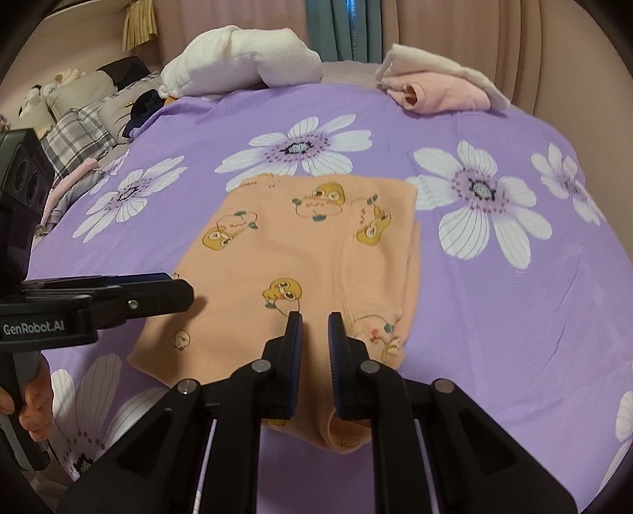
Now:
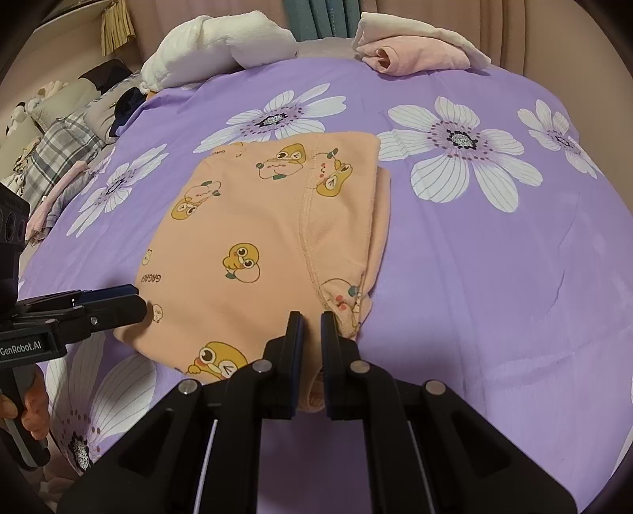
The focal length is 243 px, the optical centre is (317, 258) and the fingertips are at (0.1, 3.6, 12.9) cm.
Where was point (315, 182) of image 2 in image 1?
[355, 228]
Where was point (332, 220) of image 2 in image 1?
[370, 267]
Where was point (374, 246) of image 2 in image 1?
[408, 296]
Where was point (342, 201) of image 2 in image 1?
[380, 250]
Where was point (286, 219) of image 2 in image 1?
[327, 261]
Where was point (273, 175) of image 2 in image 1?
[313, 216]
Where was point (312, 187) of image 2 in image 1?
[352, 233]
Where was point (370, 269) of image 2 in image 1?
[405, 318]
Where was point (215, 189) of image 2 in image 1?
[251, 221]
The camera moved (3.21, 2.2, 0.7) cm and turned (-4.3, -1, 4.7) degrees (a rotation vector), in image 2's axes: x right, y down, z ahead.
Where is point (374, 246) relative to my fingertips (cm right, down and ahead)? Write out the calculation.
In image 1: (408, 296)
Lens distortion: too large to triangulate
Depth by eye ≈ 15.1 cm
Right of the camera = (x − centre x) × depth / focal length = (374 − 317) × 15.1 / 243 = 3.5 cm
Down from the camera = (y − centre y) × depth / focal length = (246 − 258) × 15.1 / 243 = -0.7 cm
Offset = (right, down, depth) − fingertips = (3.5, -0.7, 15.1) − (0.1, 3.6, 12.9) = (3.4, -4.3, 2.2) cm
Between the fingers? no
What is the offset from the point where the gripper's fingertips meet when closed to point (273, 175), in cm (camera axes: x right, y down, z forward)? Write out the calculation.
In image 1: (313, 216)
Lens distortion: small
Without the rotation = (313, 216) rotated by (4.3, 1, -4.7) degrees = (313, 197)
Disparity in x = 313 − 273 = 40 px
Pixels from centre = 313 − 317 = -4 px
Depth = (focal length × move right − pixels from centre × move ahead) / disparity = (243 × 3.21 − (-4) × 0.7) / 40 = (780.03 − (-2.8)) / 40 = 782.83 / 40 = 19.6 cm
Right of the camera ≈ -3.7 cm
Down from the camera ≈ -7.0 cm
Offset = (right, down, depth) − fingertips = (-3.7, -7.0, 19.6) − (0.1, 3.6, 12.9) = (-3.8, -10.6, 6.7) cm
Between the fingers? no
